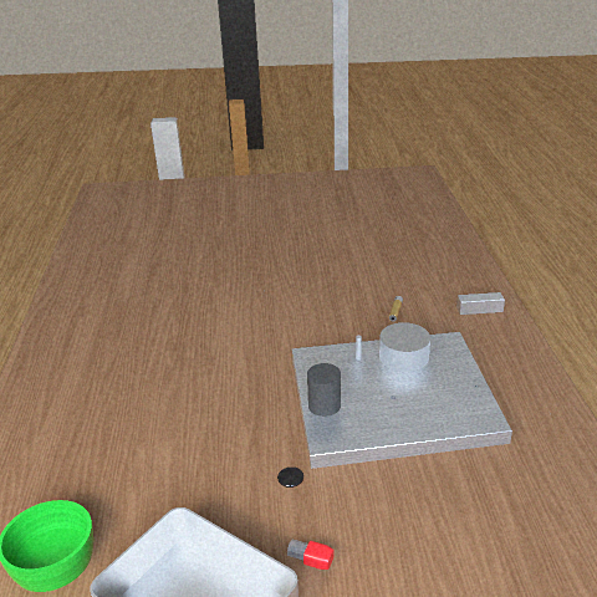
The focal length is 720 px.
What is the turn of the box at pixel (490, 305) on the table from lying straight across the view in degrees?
3 degrees
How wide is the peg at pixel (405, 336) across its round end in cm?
5 centimetres
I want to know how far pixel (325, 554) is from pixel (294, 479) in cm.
10 centimetres
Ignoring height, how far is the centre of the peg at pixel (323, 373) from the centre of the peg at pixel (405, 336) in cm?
12 centimetres
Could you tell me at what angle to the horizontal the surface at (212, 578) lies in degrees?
0 degrees
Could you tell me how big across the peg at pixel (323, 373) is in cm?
3 centimetres
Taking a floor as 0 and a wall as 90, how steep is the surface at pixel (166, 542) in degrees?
89 degrees
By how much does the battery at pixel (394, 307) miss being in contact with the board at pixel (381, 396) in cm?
5 centimetres
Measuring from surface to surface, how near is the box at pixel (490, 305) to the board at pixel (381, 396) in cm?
6 centimetres
